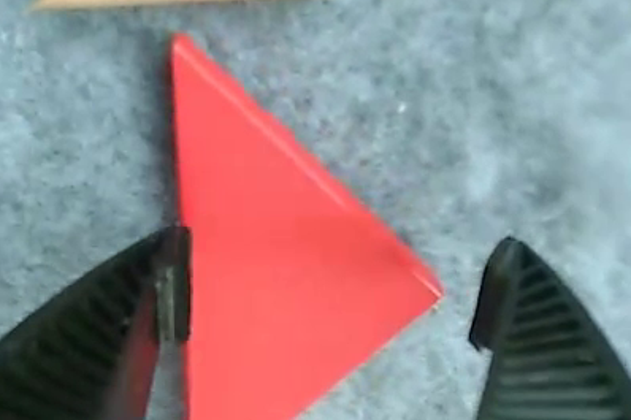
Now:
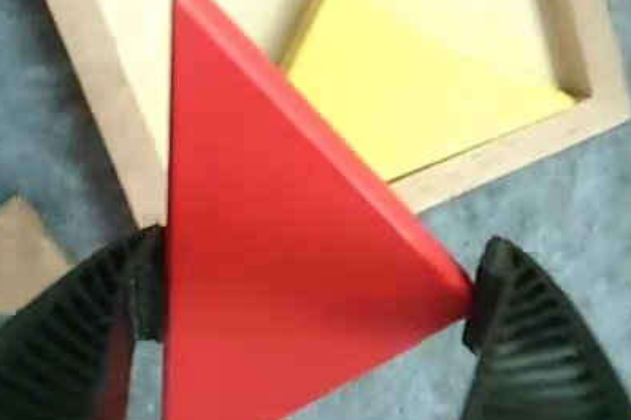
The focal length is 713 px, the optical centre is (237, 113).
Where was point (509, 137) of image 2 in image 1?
out of view
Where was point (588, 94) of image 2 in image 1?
out of view
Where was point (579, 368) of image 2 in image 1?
on the gripper
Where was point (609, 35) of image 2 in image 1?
out of view
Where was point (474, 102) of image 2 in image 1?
out of view
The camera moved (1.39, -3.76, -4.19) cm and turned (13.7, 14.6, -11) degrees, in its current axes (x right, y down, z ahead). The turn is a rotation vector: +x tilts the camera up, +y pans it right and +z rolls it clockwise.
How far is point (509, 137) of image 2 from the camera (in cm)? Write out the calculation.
In image 1: out of view, so can't triangulate
Estimated depth ≈ 17.0 cm
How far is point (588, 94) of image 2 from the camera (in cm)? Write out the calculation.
In image 1: out of view, so can't triangulate
Estimated depth ≈ 17.4 cm
